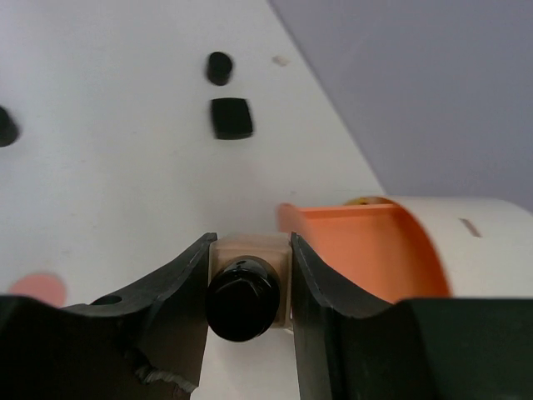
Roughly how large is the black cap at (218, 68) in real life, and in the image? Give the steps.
Physical size ≈ 5.1 cm
Endpoints: (216, 84), (222, 53)
Apparent size = √((222 - 216)² + (84 - 53)²) = 32 px
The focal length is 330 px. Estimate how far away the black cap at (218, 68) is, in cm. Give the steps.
Distance = focal length · physical size / apparent size = 330 · 5.1 / 32 = 52.6 cm
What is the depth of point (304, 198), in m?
0.536
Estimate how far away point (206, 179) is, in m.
0.494
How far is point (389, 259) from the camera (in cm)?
33.3
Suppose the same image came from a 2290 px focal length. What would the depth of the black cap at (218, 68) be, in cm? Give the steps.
Distance = focal length · physical size / apparent size = 2290 · 5.1 / 32 = 365.0 cm
